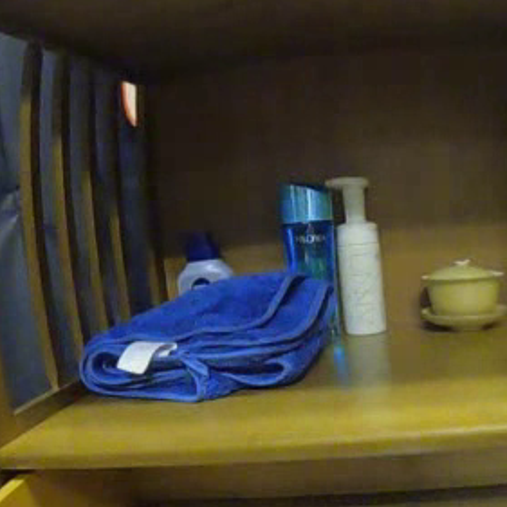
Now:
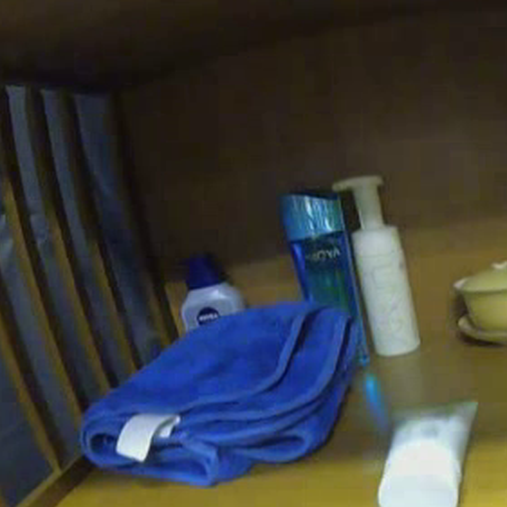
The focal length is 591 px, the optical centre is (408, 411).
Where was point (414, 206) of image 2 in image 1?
[393, 209]
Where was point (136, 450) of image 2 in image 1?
[135, 366]
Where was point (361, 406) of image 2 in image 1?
[332, 365]
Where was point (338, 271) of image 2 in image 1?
[321, 255]
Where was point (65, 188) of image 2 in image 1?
[99, 158]
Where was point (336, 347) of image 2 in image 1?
[317, 305]
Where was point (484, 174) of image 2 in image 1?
[456, 186]
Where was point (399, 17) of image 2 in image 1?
[402, 47]
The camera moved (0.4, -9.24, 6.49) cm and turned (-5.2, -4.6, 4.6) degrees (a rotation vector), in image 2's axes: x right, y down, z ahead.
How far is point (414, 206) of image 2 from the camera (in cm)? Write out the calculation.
Match in image 1: (393, 209)
Lens distortion: too large to triangulate
Depth ≈ 56.4 cm
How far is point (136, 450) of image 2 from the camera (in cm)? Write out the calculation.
Match in image 1: (135, 366)
Lens distortion: too large to triangulate
Depth ≈ 37.1 cm
